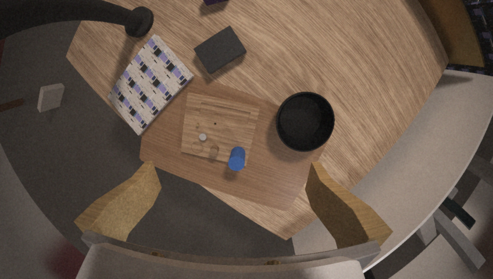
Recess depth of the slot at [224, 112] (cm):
0.3
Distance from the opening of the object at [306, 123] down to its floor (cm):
4.9
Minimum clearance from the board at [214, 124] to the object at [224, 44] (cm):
5.6
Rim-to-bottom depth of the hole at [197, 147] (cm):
0.4
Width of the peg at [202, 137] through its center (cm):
1.9
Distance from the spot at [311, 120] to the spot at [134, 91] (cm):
47.8
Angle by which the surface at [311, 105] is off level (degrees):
0
